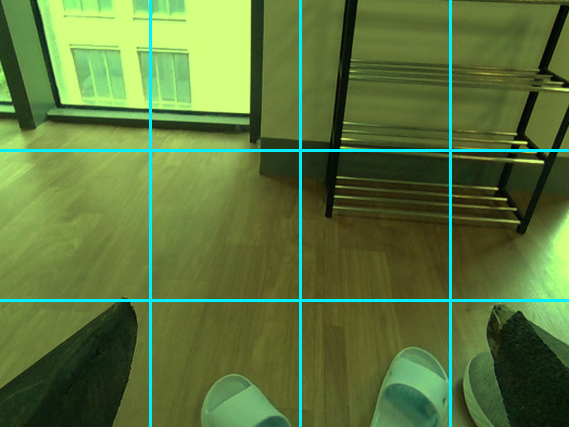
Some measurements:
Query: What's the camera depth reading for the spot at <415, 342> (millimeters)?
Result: ~766 mm
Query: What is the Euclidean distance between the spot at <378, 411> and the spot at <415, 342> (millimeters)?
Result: ~186 mm
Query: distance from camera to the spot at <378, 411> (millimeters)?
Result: ~616 mm
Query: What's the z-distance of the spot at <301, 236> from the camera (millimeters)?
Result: ~1031 mm
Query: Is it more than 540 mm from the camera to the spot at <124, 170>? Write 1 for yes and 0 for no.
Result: 1
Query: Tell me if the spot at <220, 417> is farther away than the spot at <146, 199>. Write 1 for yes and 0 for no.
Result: 0
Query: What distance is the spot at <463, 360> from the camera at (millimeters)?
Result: ~736 mm
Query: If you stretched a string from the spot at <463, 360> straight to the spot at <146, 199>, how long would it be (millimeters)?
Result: ~850 mm
